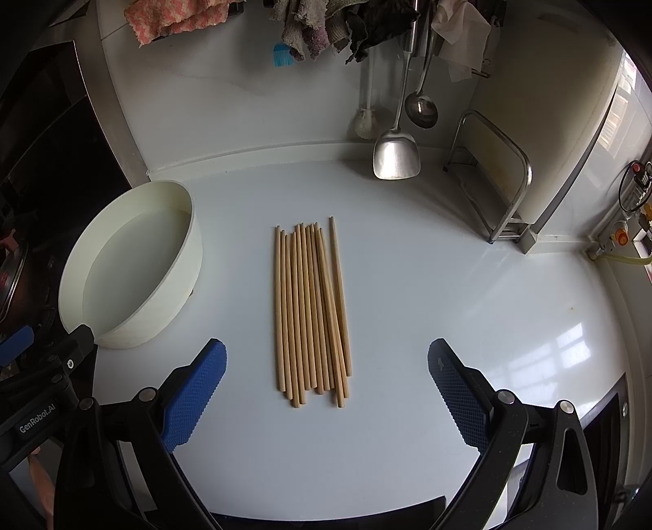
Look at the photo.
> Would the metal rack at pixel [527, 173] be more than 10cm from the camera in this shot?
yes
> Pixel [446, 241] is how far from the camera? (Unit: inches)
Close to 14.7in.
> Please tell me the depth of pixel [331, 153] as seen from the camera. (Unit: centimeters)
Pixel [331, 153] sits about 47.0cm away.
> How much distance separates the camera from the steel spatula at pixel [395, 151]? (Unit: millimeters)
395mm.
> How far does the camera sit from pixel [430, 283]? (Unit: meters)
Maybe 0.331m.
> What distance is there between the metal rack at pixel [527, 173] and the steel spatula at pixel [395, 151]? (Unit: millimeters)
It's about 232mm.
